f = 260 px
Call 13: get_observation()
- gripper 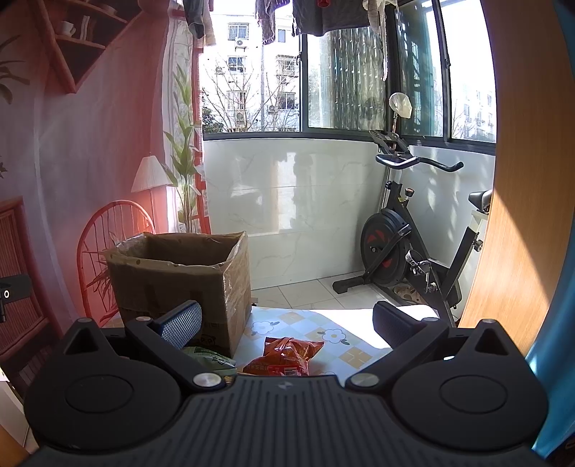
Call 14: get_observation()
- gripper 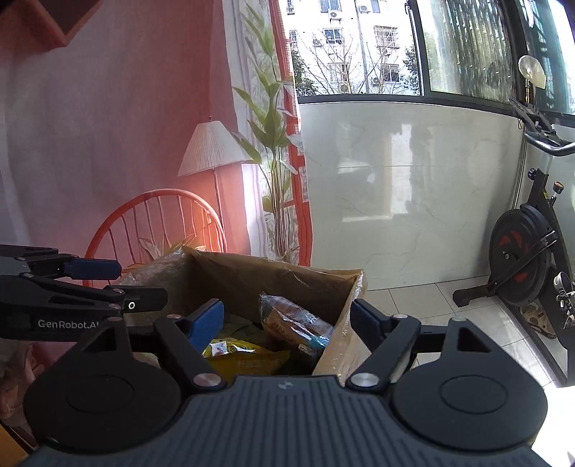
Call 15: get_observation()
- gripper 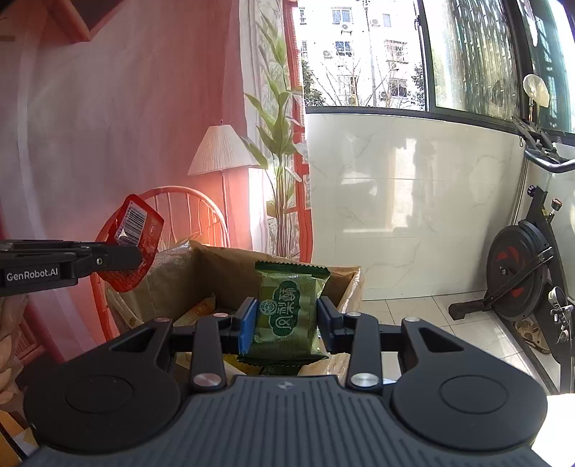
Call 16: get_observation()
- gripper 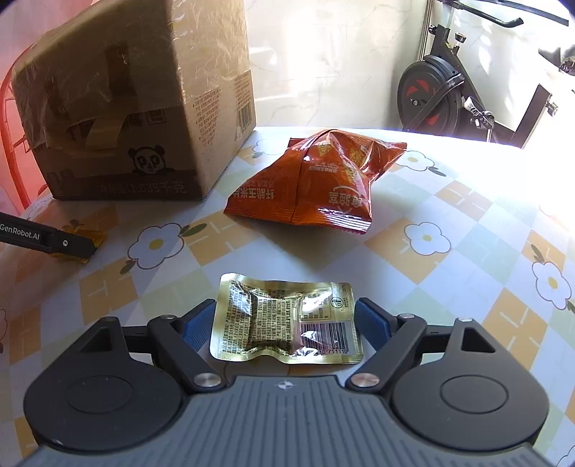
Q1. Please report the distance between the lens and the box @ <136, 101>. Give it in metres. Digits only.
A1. 0.186

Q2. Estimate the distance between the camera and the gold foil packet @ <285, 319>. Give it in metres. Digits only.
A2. 0.137

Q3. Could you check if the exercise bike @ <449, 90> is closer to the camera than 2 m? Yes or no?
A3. Yes.

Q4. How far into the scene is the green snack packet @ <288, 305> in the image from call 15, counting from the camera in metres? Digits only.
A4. 0.134

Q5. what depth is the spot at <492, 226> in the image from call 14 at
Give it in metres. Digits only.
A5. 1.207

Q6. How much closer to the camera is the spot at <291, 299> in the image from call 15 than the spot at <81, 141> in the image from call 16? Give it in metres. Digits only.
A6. 0.085

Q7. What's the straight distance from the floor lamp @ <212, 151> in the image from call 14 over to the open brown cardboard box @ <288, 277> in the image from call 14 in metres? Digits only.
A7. 0.435

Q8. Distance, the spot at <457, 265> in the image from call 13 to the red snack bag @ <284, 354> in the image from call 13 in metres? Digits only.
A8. 1.007

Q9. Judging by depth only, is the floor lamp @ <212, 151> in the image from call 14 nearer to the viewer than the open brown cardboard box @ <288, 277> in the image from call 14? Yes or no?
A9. No.

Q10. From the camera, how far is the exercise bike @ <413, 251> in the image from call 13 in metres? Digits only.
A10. 1.165

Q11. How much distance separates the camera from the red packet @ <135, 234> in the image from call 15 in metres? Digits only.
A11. 0.183

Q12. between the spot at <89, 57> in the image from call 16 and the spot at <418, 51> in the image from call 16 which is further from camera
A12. spot at <418, 51> in the image from call 16

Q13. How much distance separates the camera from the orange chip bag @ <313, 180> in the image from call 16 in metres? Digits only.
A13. 0.193

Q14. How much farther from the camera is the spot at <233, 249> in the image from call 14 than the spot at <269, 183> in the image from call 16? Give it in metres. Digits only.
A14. 0.548

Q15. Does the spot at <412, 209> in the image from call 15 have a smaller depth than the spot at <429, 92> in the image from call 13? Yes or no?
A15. Yes.

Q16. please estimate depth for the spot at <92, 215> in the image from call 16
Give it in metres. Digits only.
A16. 0.264

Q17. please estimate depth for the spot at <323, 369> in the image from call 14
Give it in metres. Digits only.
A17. 0.176

